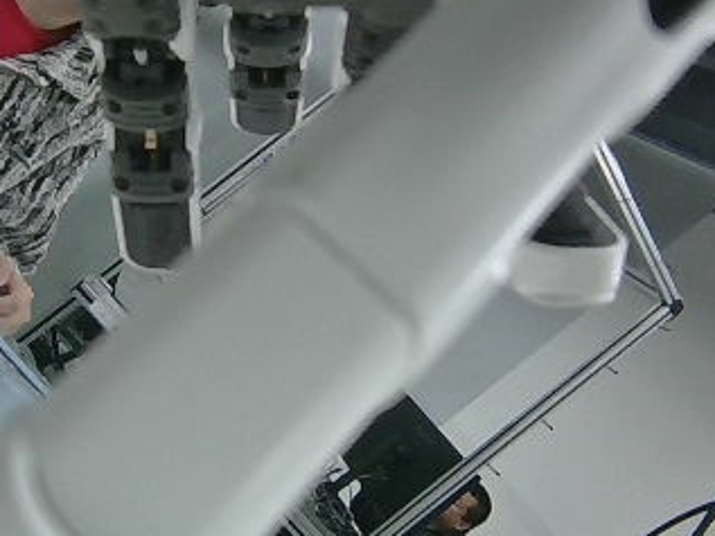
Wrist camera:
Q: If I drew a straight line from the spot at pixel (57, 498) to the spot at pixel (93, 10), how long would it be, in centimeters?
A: 7.6
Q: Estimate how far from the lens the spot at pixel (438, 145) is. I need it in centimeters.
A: 7.1
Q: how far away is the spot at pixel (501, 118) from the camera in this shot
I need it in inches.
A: 2.8
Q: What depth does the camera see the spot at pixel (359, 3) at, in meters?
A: 0.102
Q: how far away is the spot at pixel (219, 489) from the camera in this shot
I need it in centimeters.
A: 6.7
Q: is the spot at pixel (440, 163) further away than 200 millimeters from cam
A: Nope.
